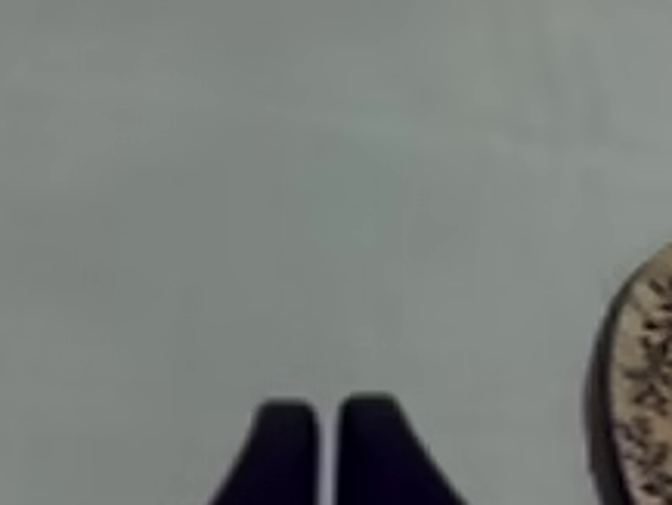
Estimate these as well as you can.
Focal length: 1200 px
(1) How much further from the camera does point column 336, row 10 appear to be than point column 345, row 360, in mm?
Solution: 172 mm
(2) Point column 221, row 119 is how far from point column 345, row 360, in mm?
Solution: 130 mm
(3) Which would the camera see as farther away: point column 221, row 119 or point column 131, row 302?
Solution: point column 221, row 119
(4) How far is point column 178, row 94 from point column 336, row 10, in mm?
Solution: 118 mm
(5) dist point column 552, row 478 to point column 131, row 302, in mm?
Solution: 148 mm
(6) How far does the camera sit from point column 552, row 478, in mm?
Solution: 378 mm
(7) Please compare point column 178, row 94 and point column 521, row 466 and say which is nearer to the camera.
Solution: point column 521, row 466
